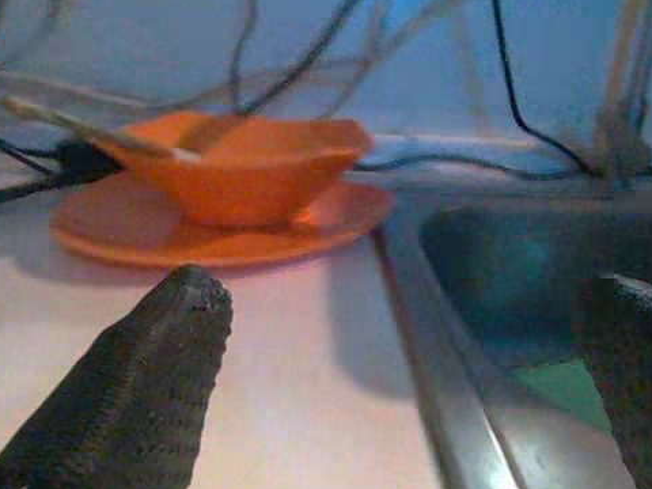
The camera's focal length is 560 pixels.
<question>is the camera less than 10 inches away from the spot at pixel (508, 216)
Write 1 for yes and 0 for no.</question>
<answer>0</answer>
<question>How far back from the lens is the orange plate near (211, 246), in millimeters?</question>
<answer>356</answer>
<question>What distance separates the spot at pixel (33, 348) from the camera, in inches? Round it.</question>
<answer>10</answer>
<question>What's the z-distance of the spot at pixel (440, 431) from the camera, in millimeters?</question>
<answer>198</answer>
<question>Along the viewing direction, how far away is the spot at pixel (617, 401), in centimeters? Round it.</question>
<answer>8</answer>
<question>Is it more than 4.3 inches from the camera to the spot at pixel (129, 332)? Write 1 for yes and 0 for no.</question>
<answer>0</answer>
